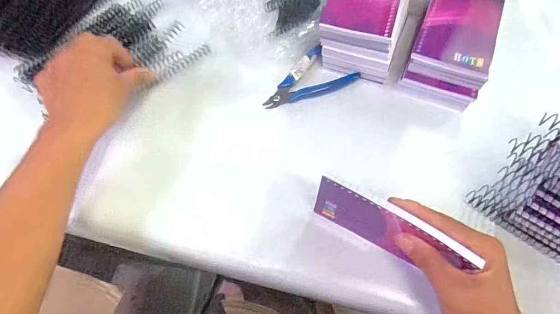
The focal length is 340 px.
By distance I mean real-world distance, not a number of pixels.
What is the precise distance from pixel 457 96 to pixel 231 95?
25.7cm

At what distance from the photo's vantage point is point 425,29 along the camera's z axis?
1.245 feet

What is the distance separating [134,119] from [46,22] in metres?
0.21

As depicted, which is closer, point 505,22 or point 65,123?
point 65,123

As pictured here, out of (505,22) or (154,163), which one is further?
(505,22)

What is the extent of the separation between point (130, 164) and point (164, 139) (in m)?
0.04

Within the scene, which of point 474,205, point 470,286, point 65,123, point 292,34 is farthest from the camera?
point 292,34

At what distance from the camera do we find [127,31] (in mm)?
451

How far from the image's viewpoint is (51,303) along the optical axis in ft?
1.35

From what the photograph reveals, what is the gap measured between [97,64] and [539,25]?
0.61m

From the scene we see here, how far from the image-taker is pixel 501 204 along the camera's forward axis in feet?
1.01

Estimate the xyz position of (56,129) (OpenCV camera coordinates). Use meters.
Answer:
(-0.194, -0.024, 0.293)

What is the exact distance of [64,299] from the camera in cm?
42.5

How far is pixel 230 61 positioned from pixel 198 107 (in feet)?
0.25

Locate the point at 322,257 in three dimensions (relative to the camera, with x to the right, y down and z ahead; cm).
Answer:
(4.1, 9.7, 32.5)

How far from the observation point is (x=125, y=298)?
0.81m

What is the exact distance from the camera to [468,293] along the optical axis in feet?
0.81

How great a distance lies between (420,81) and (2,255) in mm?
422

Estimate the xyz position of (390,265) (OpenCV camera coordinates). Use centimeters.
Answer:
(10.2, 10.0, 31.1)

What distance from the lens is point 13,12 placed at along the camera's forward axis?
43.1 cm

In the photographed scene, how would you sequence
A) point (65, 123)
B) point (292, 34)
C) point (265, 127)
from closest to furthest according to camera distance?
point (65, 123) → point (265, 127) → point (292, 34)

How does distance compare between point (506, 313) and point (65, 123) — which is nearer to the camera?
point (506, 313)

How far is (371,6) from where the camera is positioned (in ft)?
1.26
